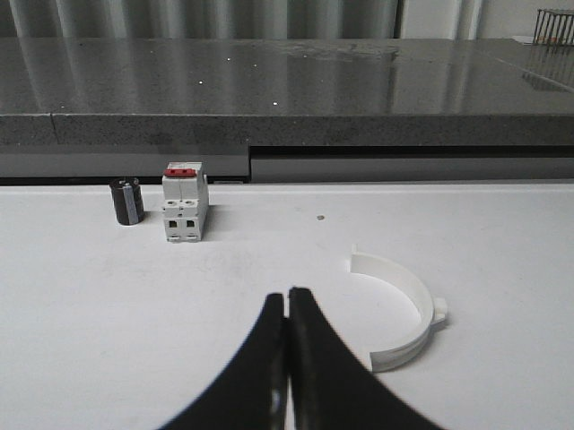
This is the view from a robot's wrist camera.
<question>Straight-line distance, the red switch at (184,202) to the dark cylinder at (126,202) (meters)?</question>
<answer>0.079</answer>
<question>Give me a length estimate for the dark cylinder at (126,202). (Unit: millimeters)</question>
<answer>53</answer>
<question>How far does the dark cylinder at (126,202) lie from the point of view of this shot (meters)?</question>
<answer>0.481</answer>
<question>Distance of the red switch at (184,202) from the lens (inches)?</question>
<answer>17.5</answer>
